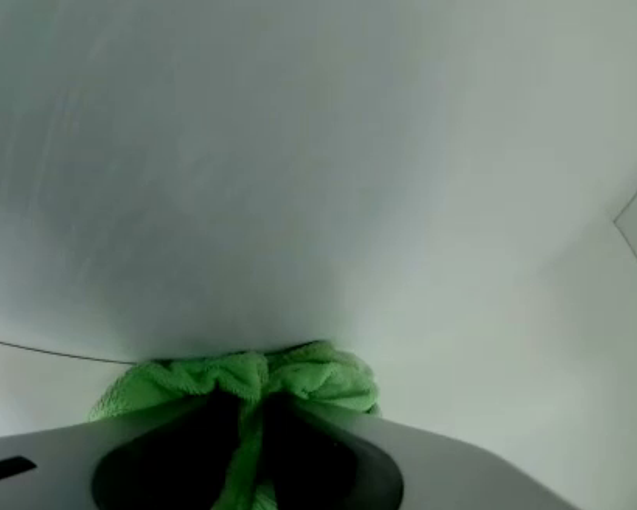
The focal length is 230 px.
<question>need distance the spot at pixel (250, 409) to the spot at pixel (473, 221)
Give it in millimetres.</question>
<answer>About 137 mm, straight-line.</answer>
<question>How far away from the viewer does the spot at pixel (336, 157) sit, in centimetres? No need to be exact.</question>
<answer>The spot at pixel (336, 157) sits about 7 cm away.</answer>
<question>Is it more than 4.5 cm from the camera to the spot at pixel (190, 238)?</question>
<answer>Yes</answer>
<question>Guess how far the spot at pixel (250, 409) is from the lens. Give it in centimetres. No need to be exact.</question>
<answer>Looks like 9 cm.</answer>
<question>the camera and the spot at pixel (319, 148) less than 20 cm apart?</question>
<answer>Yes</answer>
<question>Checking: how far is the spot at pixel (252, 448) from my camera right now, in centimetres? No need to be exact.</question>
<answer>Close to 9 cm.</answer>
